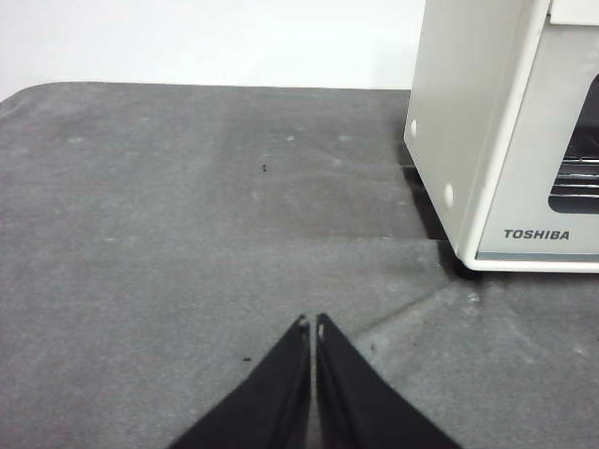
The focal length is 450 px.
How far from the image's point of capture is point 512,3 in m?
0.22

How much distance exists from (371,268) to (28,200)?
0.993 ft

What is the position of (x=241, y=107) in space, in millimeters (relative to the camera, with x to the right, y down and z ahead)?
(-79, -159, 614)

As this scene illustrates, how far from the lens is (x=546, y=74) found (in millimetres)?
220

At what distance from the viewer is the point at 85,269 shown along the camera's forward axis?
0.33 metres

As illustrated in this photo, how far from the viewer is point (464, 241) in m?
0.29

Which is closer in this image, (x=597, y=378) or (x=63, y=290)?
(x=597, y=378)

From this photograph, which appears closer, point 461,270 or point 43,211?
point 461,270

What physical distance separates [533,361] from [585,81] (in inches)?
6.17

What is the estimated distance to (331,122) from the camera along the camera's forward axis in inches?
22.65

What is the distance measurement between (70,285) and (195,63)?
0.45m

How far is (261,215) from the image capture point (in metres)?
0.39

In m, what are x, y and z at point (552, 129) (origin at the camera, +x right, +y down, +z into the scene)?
(0.134, -0.050, 0.236)

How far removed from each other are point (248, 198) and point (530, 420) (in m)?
0.28

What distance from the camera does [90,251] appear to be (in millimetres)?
342

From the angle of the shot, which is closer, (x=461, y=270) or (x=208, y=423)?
(x=208, y=423)

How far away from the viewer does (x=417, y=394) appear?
24.2cm
